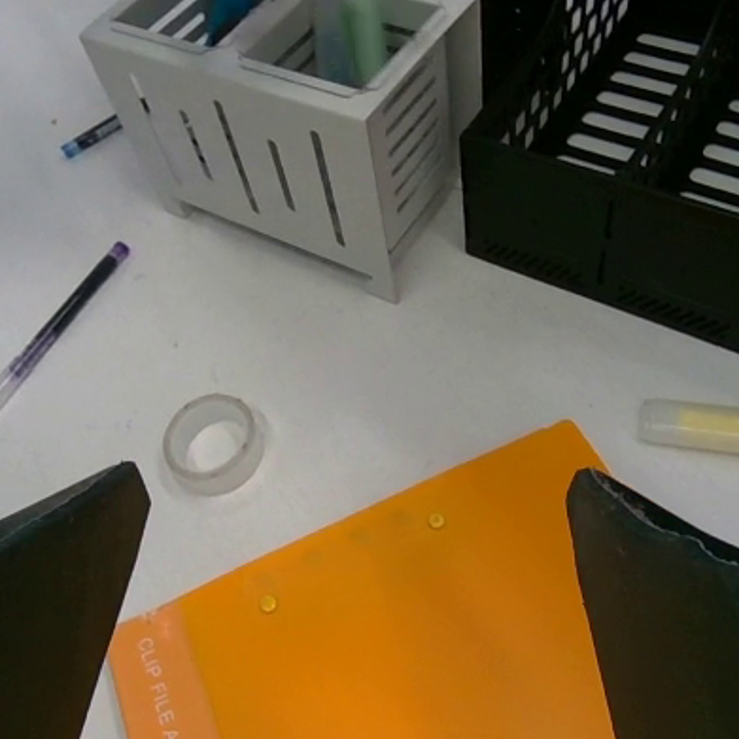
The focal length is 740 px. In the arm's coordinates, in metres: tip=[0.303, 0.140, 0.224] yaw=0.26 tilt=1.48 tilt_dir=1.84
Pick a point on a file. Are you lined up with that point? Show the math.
File: pixel (403, 696)
Going straight down, the gripper lands at: (420, 703)
Offset right in the image ≈ -0.007 m
Offset up in the image ≈ 0.003 m
Image right, in the arm's axes = (cos(yaw), sin(yaw)) = (cos(0.26), sin(0.26)) = (0.966, 0.257)
Image up, in the arm's axes = (-sin(yaw), cos(yaw)) = (-0.257, 0.966)
Move = offset right × image right + offset up × image up = -0.007 × (0.966, 0.257) + 0.003 × (-0.257, 0.966) = (-0.008, 0.001) m
New position = tip + move = (0.303, 0.140) + (-0.008, 0.001) = (0.295, 0.141) m
Length of the move = √((-0.008)² + 0.001²) = 0.008 m
Lined up (within 0.02 m)? 0.008 < 0.02, so yes
